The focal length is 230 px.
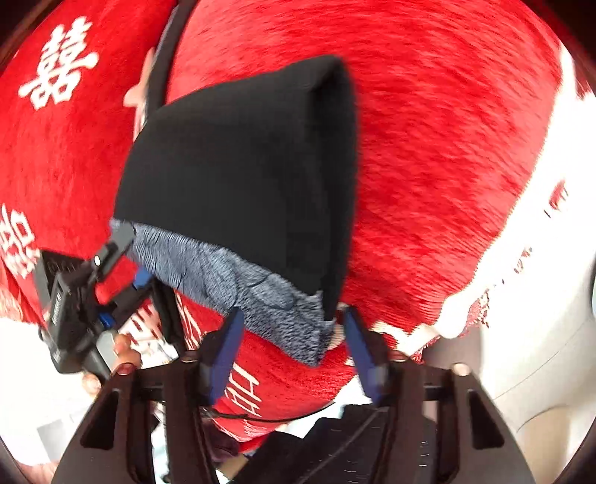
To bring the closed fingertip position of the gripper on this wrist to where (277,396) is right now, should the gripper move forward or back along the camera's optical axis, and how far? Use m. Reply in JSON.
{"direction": "forward", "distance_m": 0.086}

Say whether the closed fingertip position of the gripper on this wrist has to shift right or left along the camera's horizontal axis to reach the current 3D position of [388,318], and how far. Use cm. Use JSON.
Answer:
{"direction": "right", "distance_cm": 4.9}

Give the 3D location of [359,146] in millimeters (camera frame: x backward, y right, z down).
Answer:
(-86, 27, -46)

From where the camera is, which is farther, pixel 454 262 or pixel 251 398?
pixel 251 398

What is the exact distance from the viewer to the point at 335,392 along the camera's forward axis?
14.5 cm

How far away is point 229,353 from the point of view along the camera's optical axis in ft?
0.304

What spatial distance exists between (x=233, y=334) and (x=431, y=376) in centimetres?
8.9

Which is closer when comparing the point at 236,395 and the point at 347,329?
the point at 347,329

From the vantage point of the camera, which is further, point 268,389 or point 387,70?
point 268,389

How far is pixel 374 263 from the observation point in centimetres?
10.0

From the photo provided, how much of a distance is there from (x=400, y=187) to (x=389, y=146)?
0.018 m

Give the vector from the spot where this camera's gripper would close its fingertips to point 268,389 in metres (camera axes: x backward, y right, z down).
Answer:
(-0.084, -0.029, 0.105)

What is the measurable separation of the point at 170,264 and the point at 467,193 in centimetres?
19.0

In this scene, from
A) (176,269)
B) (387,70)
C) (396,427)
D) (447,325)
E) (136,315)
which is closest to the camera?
(396,427)

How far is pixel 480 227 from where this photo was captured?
0.067m

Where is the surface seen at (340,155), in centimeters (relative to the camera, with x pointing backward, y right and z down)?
(-8.4, 1.8, -4.0)

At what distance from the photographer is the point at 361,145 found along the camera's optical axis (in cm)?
8.6

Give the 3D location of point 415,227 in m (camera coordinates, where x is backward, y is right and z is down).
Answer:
(-0.085, 0.050, -0.012)

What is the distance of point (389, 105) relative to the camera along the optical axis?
72mm

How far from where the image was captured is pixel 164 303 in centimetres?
29.4

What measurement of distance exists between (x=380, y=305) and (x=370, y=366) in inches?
1.72

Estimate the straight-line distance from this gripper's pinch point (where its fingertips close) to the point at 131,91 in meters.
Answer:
0.437

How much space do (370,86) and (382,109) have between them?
1.2 centimetres

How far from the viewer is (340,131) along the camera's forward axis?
81 millimetres

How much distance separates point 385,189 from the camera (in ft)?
0.285

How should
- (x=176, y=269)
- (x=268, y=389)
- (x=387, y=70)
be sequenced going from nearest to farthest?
(x=387, y=70), (x=176, y=269), (x=268, y=389)

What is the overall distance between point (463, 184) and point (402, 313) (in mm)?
70
